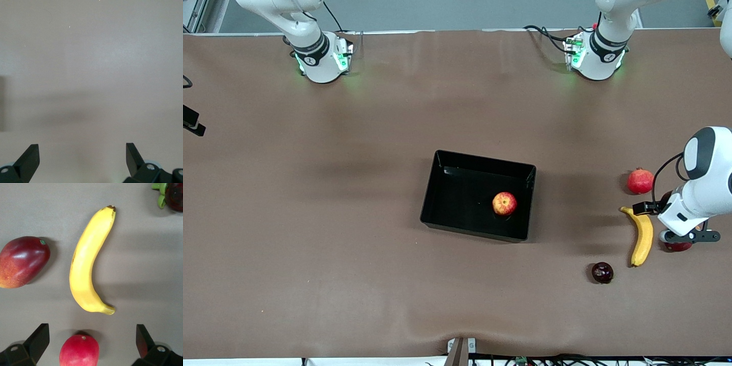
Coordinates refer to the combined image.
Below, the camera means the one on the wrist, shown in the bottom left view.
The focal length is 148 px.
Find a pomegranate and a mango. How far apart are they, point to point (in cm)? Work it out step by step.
Pomegranate: pixel (79, 350), depth ≈ 26.1 cm
Mango: pixel (18, 261), depth ≈ 22.7 cm
Difference in the image plane ≈ 17.9 cm
Depth difference = 26.1 − 22.7 = 3.4 cm
Straight-line distance = √(difference in the image plane² + depth difference²) = √(17.9² + 3.4²) = 18.2 cm
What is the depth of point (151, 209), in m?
0.245
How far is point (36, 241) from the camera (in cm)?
23.4
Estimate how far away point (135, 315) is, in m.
0.297
